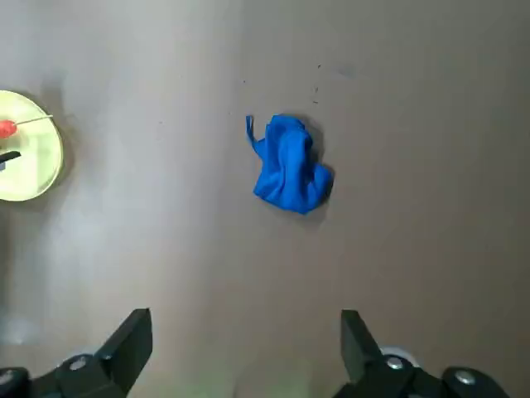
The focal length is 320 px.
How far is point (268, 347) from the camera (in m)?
0.610
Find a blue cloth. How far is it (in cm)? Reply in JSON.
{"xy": [290, 170], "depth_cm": 50.6}
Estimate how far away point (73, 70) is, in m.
0.526
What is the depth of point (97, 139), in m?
0.546
